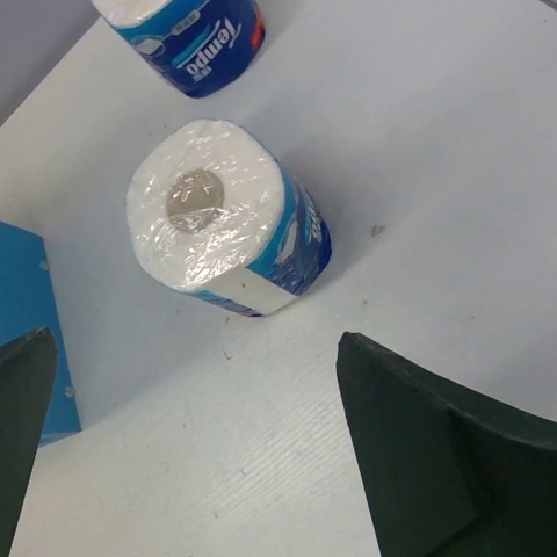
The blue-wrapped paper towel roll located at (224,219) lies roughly 15.0 centimeters from the fingertips.
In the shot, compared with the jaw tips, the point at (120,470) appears lower.
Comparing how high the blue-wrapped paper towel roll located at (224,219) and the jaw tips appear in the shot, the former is higher.
